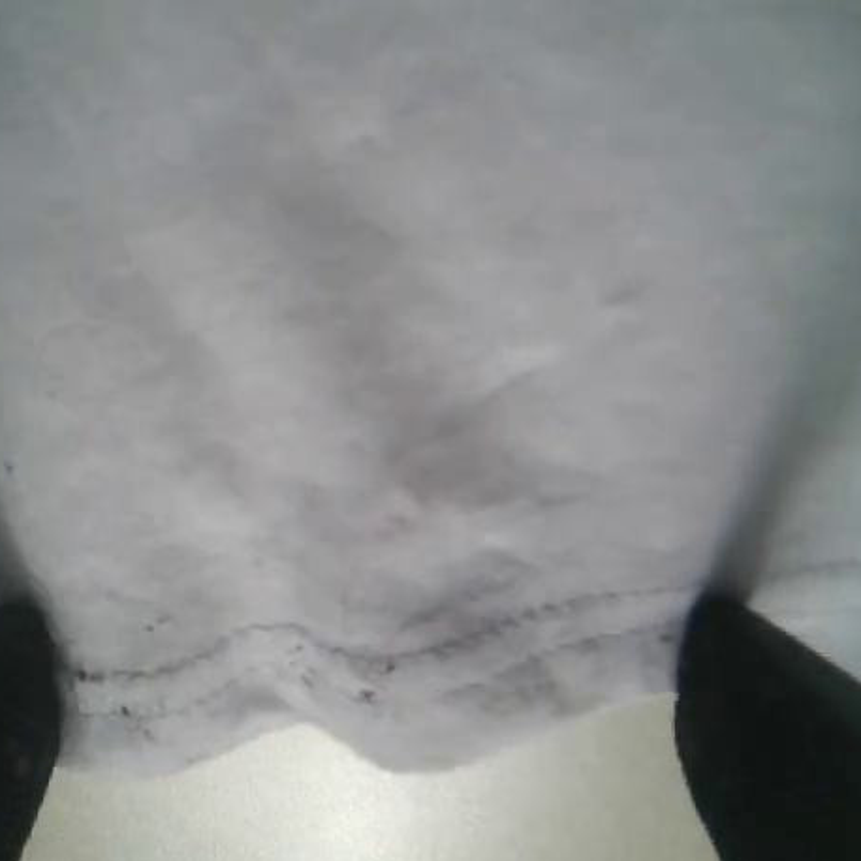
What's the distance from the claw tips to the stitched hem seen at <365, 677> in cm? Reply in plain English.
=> Distance from the fingertips to the stitched hem seen at <365, 677>: 0.2 cm.
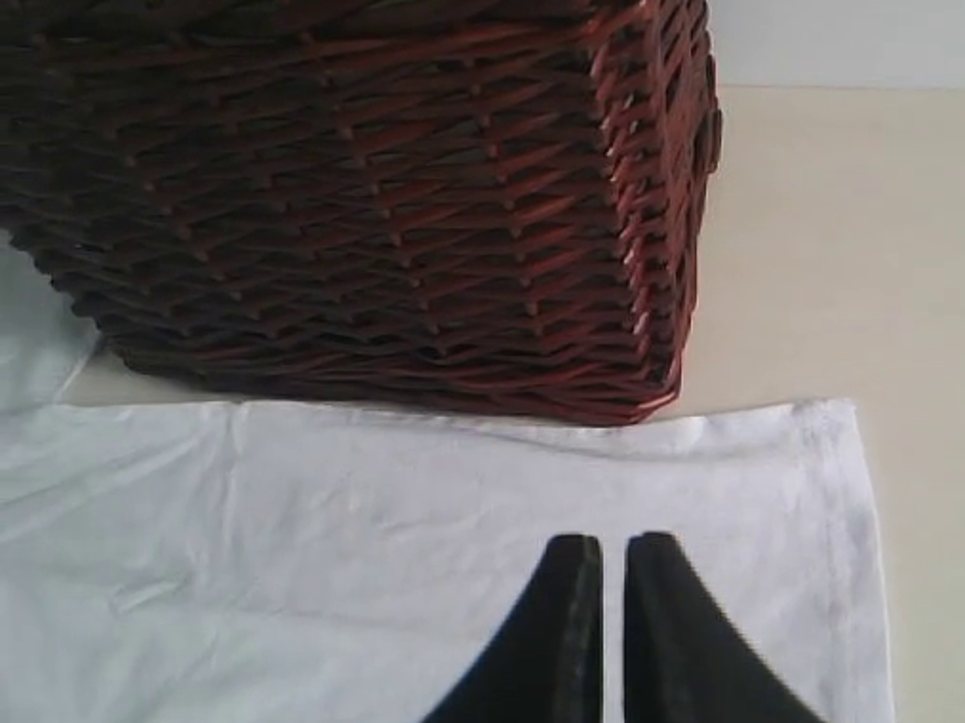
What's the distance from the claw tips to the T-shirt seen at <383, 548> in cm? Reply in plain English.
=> Distance from the fingertips to the T-shirt seen at <383, 548>: 30.0 cm.
